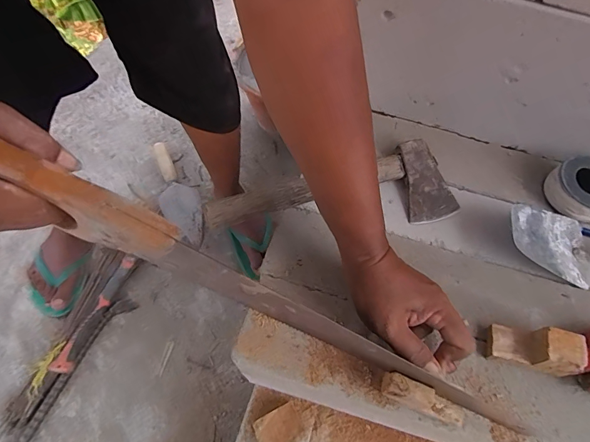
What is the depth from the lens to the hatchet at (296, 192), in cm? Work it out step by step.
Edges: (206, 227), (435, 158)
Physical span across the view ≈ 30.4 cm
Span in the image = √((435 − 206)² + (227 − 158)²) = 239 px
Focal length ≈ 370 px
Depth = focal length × physical span / span in the image = 370 × 30.4 / 239 = 47.1 cm
